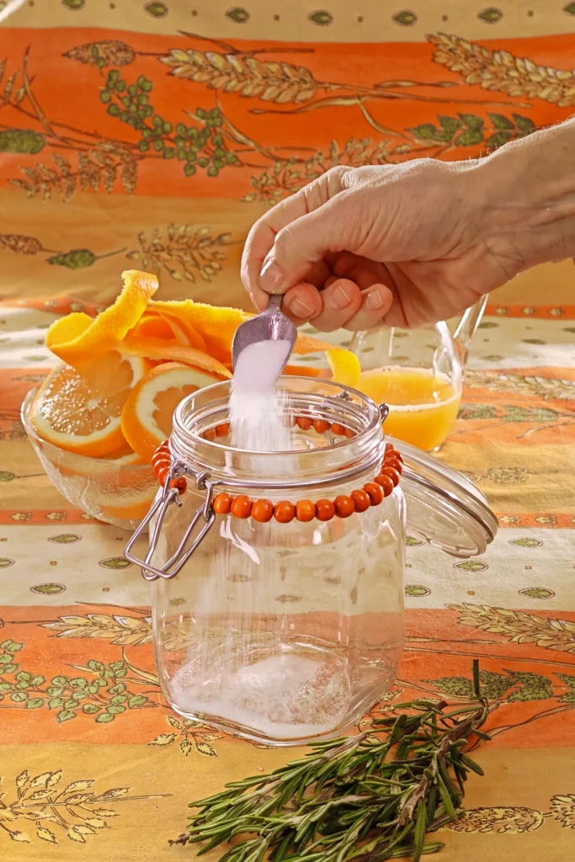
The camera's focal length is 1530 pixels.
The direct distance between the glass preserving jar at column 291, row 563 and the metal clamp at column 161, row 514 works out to 0.060 metres.
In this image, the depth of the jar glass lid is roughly 0.674 metres.
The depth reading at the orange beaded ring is 0.607 metres.
